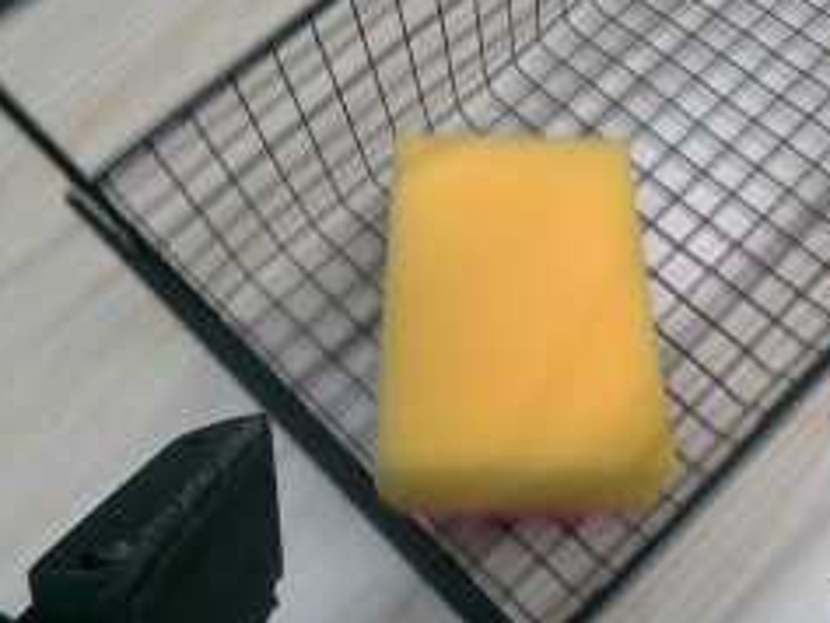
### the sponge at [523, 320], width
~6.7 centimeters

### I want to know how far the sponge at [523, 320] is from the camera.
~18.9 centimeters

